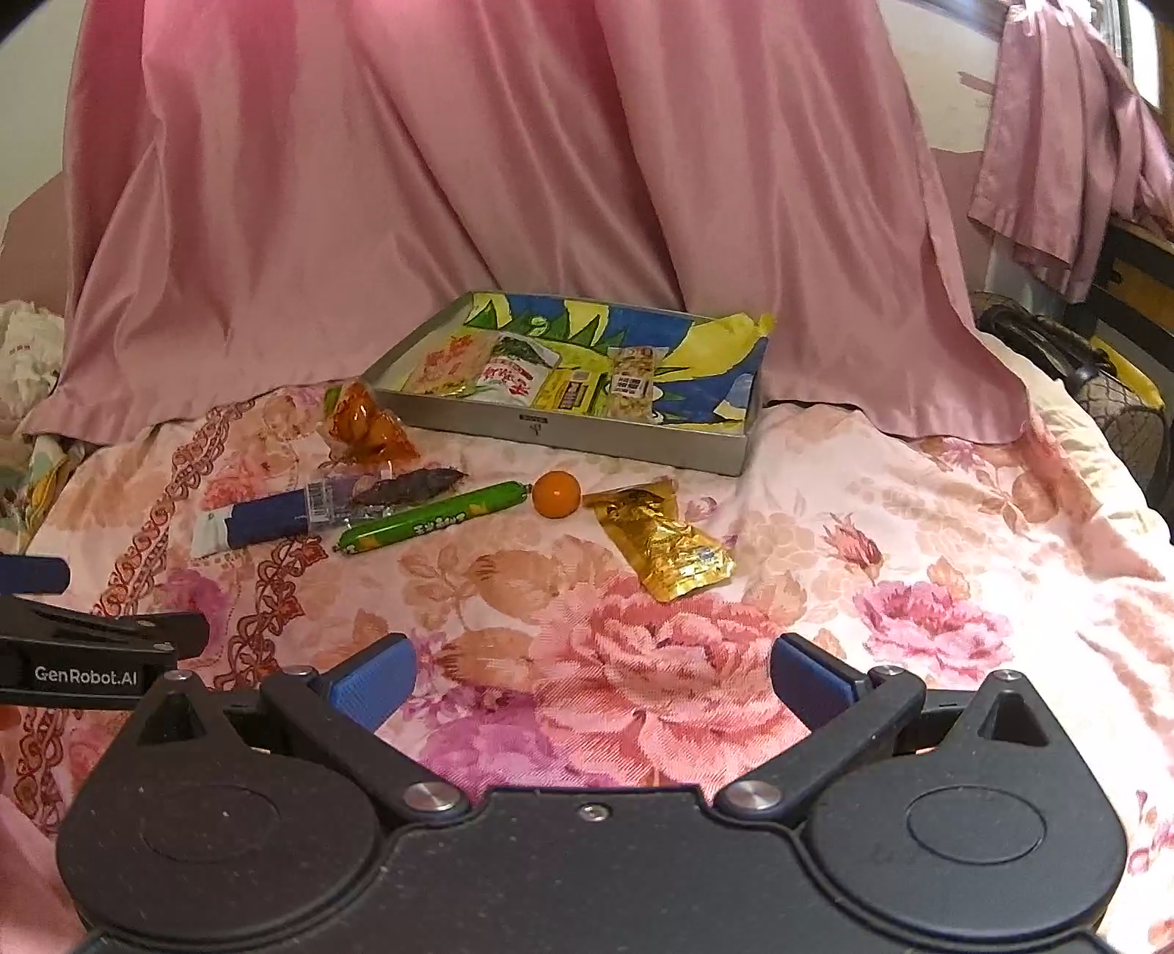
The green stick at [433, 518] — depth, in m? 0.372 metres
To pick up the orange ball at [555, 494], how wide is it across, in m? 0.036 metres
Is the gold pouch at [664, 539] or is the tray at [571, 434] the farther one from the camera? The tray
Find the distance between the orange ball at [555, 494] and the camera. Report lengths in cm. 38.2 centimetres
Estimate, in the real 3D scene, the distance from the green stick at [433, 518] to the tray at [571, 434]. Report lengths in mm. 129 millimetres
